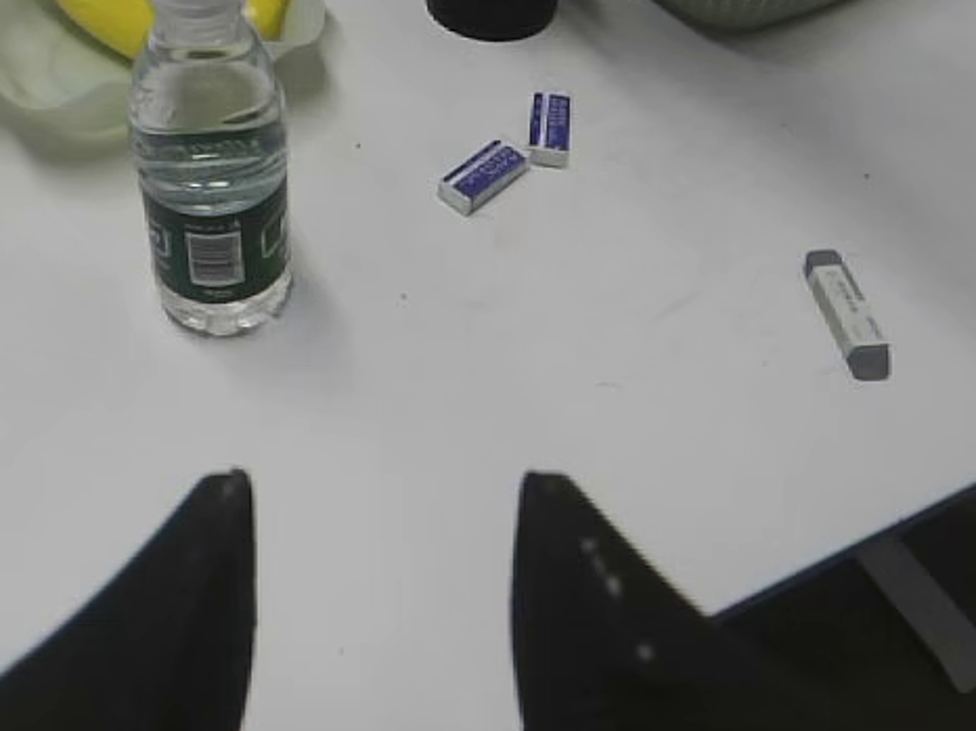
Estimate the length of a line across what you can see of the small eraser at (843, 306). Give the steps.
Real size: about 6.6 cm
Edge pixels: (816, 252), (879, 377)
Apparent size = sqrt((879 - 816)^2 + (377 - 252)^2) = 140 px
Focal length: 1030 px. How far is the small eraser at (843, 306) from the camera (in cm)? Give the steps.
Depth = focal length * real size / apparent size = 1030 * 6.6 / 140 = 48.6 cm
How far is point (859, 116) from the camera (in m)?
0.55
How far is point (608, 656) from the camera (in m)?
0.08
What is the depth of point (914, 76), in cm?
57.8
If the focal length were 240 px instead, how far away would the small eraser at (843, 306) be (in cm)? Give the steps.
Depth = focal length * real size / apparent size = 240 * 6.6 / 140 = 11.3 cm
